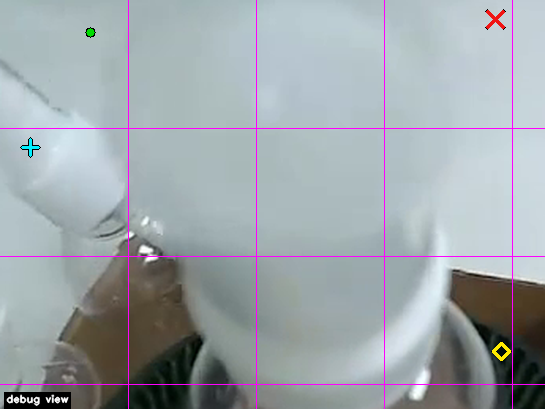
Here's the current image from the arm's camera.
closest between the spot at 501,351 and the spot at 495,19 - The spot at 501,351
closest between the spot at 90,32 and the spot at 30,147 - The spot at 30,147
